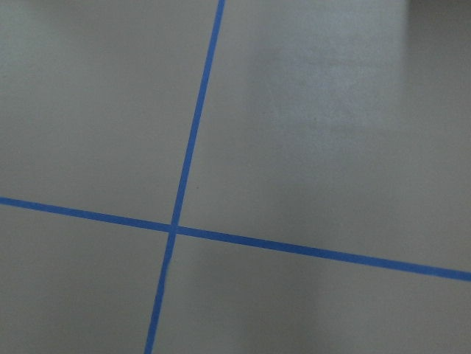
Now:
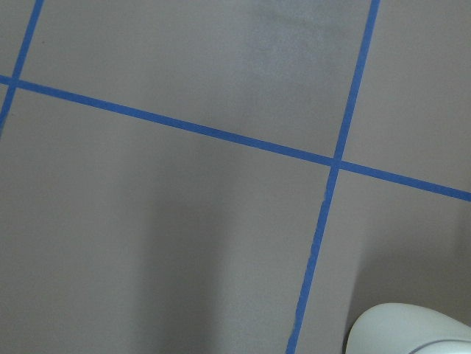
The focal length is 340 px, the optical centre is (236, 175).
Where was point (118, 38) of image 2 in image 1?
[268, 175]
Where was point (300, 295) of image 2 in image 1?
out of view
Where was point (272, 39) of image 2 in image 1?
[427, 158]
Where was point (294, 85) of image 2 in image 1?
[461, 203]
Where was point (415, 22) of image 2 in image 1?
out of view
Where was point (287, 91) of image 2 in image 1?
[455, 211]
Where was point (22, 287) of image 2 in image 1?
out of view
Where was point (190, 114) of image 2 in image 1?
[354, 245]
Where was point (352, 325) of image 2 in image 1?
out of view
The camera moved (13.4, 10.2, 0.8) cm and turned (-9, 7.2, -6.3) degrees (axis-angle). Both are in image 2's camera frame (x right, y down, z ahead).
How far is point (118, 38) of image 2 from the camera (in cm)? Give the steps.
Match in image 1: (268, 175)
Lens distortion: small
Corrected for the turn = (268, 175) rotated by (9, -7.2, 6.3) degrees = (228, 122)
Disparity in x = 228 - 118 = 110 px
Pixels from centre = 228 - 236 = -8 px
Depth = (focal length * move right - pixels from centre * move ahead) / disparity = (340 * 13.4 - (-8) * 0.8) / 110 = (4556 - (-6.4)) / 110 = 4562.4 / 110 = 41.5 cm
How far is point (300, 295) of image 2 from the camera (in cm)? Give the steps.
Match in image 1: out of view, so can't triangulate
Depth: about 39.1 cm
